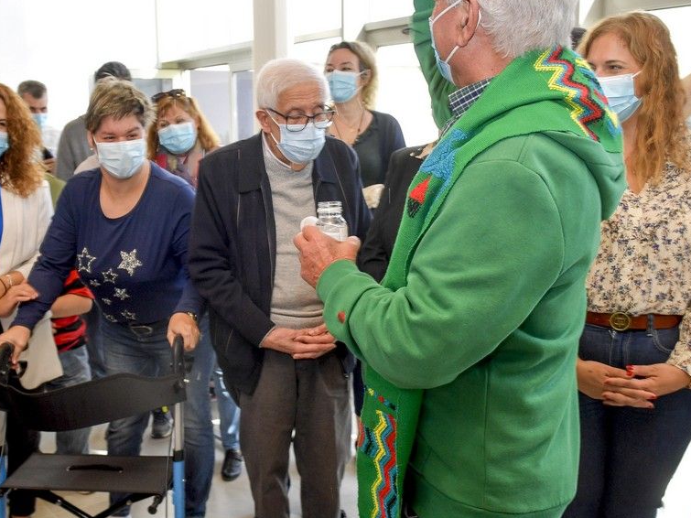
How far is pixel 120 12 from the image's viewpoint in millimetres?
8831

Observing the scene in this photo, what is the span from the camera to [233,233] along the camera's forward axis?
7.93 ft

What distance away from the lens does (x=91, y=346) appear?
132 inches

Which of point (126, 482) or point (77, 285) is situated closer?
point (126, 482)

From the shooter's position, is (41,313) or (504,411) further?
(41,313)

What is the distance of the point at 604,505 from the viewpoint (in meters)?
2.08

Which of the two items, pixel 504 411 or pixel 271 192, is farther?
pixel 271 192

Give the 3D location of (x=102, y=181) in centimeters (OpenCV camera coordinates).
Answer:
(-83, -27, 270)

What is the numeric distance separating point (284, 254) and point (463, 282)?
131 cm

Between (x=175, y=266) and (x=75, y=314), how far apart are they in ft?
1.86

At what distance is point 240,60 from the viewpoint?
23.7 ft

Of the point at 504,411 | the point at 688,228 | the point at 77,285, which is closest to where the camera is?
the point at 504,411

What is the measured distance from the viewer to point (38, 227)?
2.72m

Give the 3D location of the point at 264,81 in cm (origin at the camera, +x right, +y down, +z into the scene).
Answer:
(-24, -53, 242)

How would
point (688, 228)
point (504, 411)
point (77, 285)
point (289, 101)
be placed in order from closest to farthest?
1. point (504, 411)
2. point (688, 228)
3. point (289, 101)
4. point (77, 285)

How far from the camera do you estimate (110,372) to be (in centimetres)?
295

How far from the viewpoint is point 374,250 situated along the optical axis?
2344mm

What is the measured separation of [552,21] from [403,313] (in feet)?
1.61

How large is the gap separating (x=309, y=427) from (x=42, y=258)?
104 cm

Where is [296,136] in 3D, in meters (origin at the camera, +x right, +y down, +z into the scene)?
(-0.14, -0.35, 2.35)

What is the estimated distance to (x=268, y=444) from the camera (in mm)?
2438

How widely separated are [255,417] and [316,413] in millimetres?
185

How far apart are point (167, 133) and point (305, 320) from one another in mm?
1749
